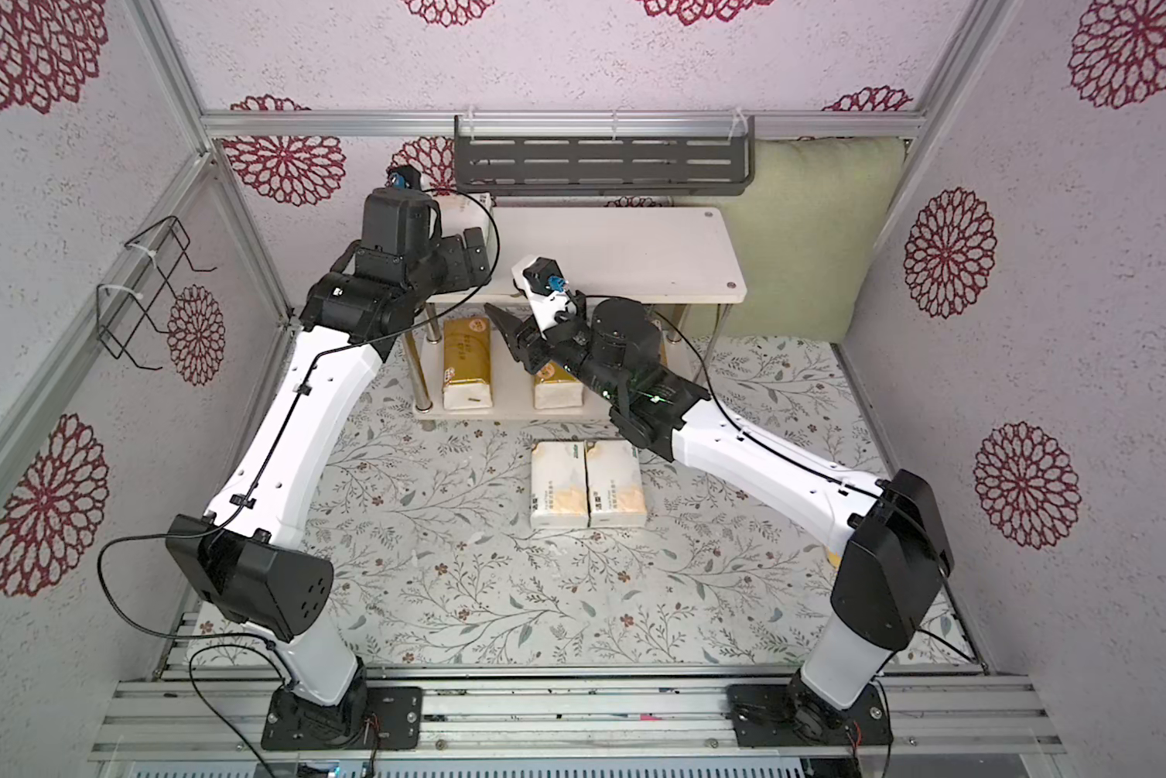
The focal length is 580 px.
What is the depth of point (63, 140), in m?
0.690
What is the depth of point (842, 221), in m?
0.991
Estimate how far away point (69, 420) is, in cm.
70.4
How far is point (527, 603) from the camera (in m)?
0.858
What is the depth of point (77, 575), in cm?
71.9
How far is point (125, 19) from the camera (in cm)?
79.7
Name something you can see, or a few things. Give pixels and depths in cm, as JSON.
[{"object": "aluminium base rail", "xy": [201, 721], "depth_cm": 75.5}, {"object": "green fabric cushion", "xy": [799, 238], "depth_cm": 100.1}]
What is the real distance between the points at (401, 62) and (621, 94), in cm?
35.4
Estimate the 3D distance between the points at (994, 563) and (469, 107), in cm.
105.6
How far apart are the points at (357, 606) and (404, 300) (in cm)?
54.1
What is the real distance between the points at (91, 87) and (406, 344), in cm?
51.3
